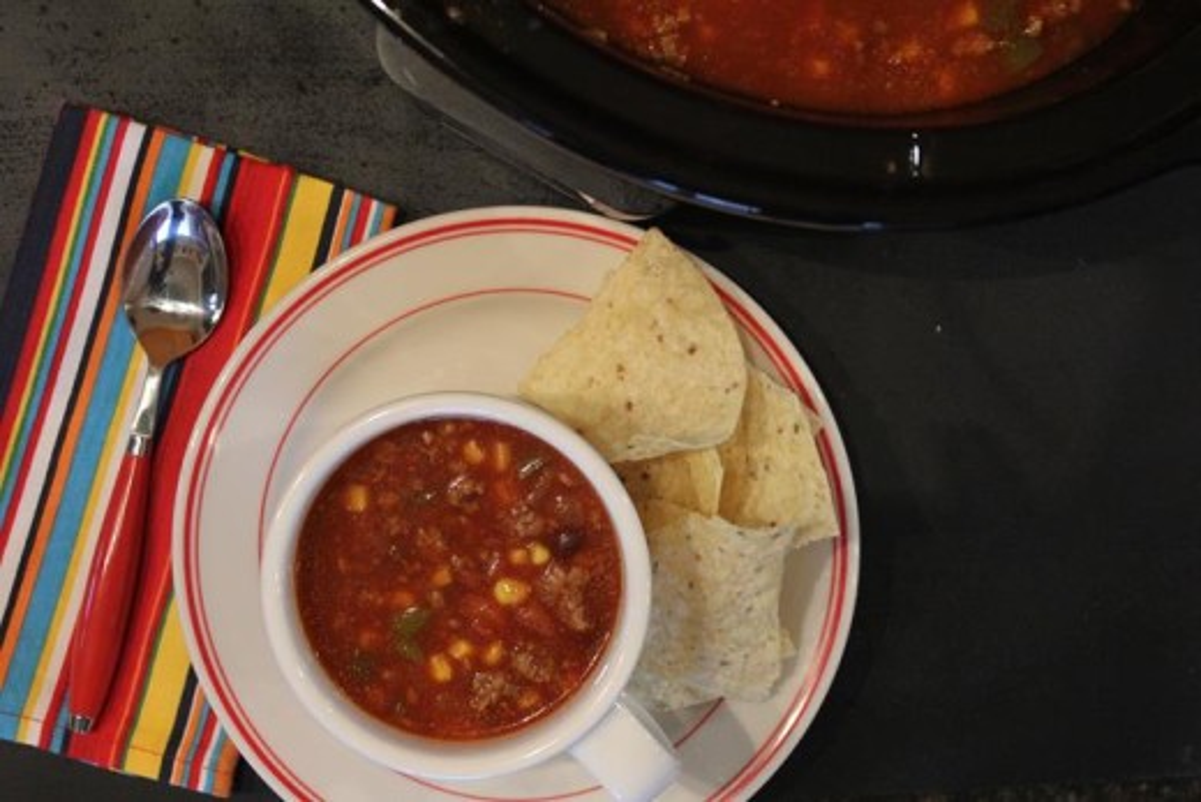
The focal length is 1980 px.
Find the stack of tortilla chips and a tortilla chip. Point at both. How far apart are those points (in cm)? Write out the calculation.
Stack of tortilla chips: pixel (691, 470), depth ≈ 63.0 cm
Tortilla chip: pixel (647, 361), depth ≈ 62.2 cm
Gap in the image plane ≈ 3.7 cm
Depth gap = 63.0 - 62.2 = 0.8 cm
Total distance = √(gap in the image plane² + depth gap²) = √(3.7² + 0.8²) = 3.8 cm
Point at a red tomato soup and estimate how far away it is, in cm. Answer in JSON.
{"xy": [458, 578], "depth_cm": 58.9}
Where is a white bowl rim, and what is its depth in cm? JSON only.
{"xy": [428, 747], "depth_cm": 59.3}
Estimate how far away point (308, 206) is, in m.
0.66
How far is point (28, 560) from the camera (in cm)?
66.3
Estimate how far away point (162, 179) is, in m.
0.66
